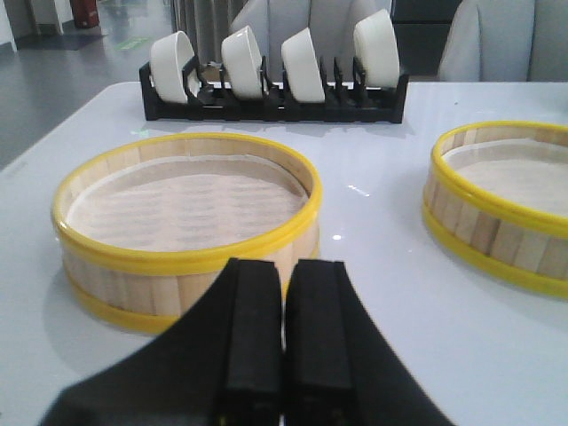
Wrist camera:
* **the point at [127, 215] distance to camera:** 398 millimeters.
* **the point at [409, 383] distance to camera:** 73 millimeters.
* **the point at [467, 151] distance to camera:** 493 millimeters.
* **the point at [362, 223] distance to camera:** 438 millimeters.
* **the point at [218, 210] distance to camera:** 409 millimeters.
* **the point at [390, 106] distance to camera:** 682 millimeters.
